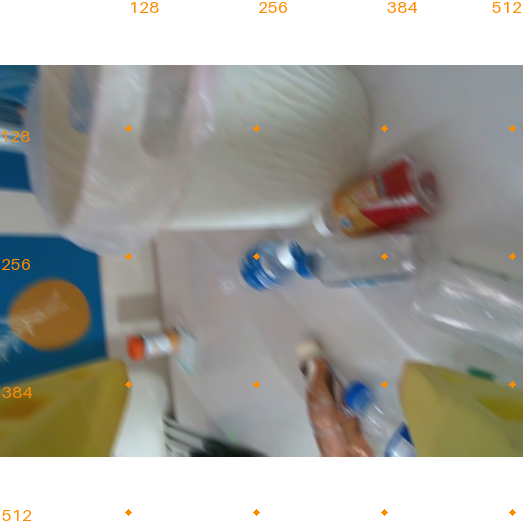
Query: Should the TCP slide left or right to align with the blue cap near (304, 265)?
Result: right
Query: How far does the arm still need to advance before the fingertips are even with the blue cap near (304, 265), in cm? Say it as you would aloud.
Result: twenty-nine centimetres
